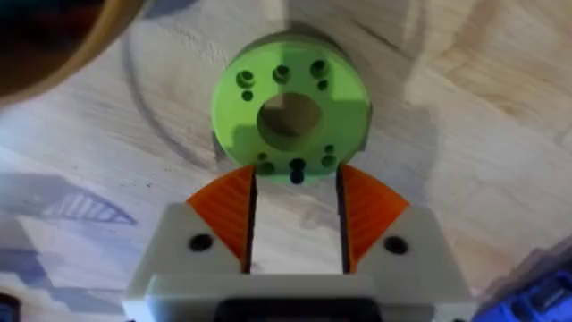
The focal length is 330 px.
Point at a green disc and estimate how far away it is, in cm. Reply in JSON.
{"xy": [290, 99], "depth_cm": 19.3}
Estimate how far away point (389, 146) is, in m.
0.212
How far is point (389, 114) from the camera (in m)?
0.200
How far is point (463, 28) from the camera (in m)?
0.170
